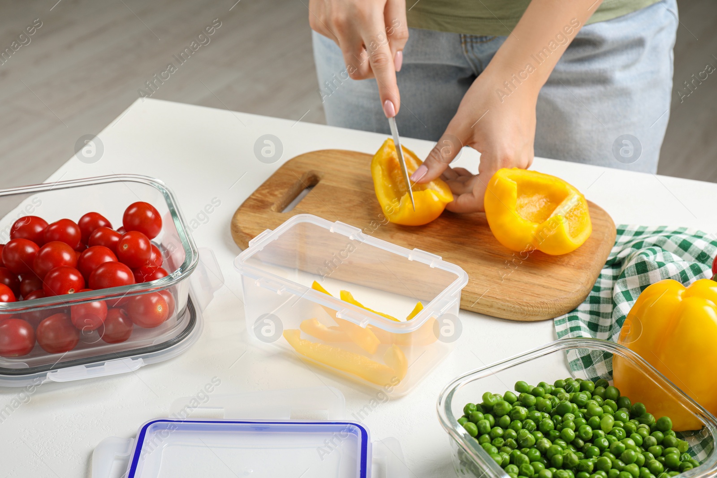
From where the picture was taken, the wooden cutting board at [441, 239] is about 835 mm away.
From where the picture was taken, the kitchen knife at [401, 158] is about 832 mm away.
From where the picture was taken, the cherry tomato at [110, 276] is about 686 mm away.
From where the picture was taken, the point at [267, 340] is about 734 mm away.
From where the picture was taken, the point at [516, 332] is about 752 mm away.
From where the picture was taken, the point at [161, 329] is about 710 mm away.
